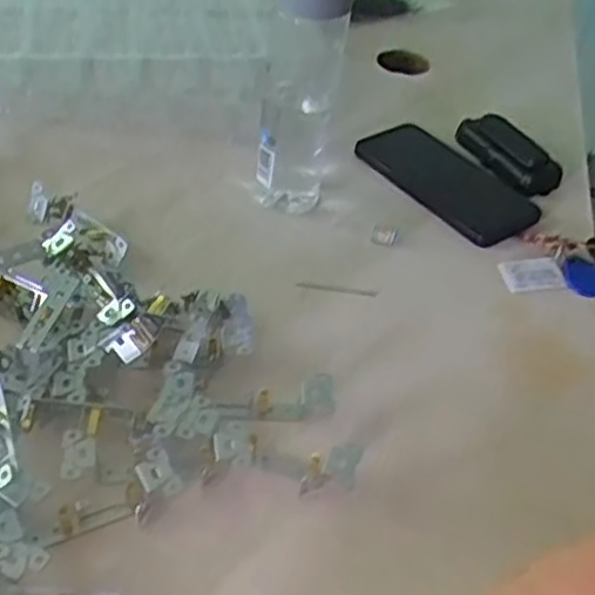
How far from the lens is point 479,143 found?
0.738 meters

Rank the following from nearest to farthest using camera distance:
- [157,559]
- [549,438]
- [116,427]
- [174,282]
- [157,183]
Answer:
[157,559], [116,427], [549,438], [174,282], [157,183]

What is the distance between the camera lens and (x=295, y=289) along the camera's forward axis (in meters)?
0.569

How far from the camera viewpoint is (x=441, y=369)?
518 millimetres

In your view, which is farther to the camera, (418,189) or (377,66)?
(377,66)

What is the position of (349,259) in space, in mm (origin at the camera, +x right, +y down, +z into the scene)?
(41, -30, 609)

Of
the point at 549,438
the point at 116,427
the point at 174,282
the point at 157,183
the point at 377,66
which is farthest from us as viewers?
the point at 377,66

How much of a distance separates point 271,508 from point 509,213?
40.4 cm

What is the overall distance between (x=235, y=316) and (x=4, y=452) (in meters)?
0.168

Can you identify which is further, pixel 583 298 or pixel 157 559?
pixel 583 298

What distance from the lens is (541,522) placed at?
44.1 cm

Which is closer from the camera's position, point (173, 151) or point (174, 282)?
point (174, 282)

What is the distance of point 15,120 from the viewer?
2.189 feet

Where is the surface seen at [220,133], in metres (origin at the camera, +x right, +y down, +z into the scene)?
(-0.070, -0.148, 0.684)

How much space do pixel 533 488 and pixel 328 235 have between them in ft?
0.848

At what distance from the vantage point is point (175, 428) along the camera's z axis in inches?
17.04

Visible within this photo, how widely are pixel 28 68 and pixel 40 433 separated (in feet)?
1.158

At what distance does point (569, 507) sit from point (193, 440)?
228mm

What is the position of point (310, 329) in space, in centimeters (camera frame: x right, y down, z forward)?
(0.9, 2.3, 54.0)

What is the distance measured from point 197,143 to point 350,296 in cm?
21.6

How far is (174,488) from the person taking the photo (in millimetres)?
402

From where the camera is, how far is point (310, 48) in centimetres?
55.6

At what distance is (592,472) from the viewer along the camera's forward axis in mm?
473
